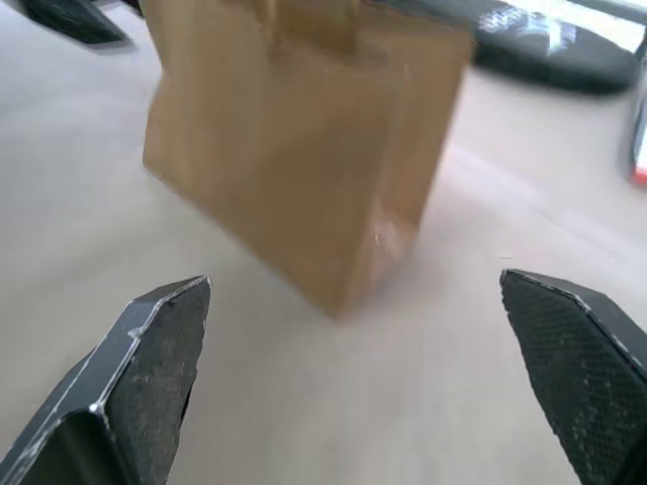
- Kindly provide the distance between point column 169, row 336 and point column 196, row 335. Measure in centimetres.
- Just about 1.6 centimetres.
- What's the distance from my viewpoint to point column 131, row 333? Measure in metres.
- About 0.067 metres.
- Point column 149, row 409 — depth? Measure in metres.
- I'd say 0.067 metres.
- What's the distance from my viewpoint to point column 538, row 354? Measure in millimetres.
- The depth is 86 millimetres.
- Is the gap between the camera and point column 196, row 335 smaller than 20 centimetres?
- Yep.
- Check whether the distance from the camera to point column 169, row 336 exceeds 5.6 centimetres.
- Yep.
